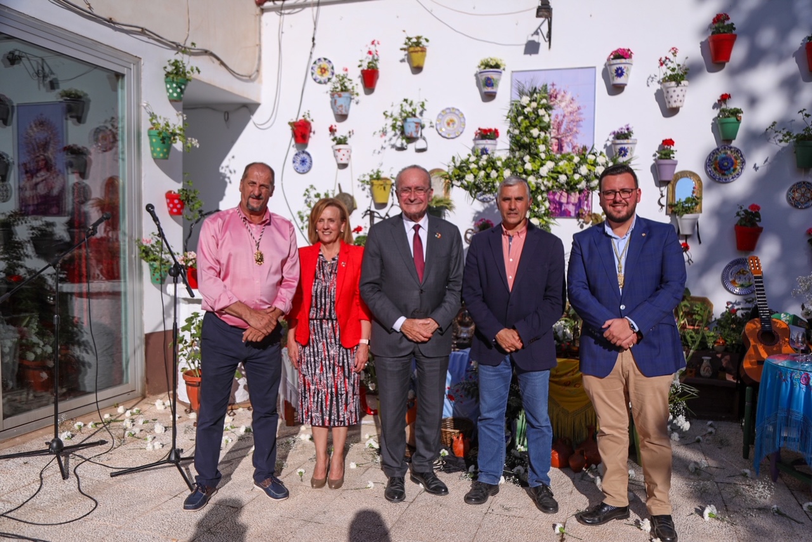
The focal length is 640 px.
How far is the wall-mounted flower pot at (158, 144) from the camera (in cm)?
552.0
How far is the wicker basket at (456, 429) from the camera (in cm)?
443.0
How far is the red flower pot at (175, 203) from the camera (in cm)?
572.7
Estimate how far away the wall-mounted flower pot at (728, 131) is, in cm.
579.7
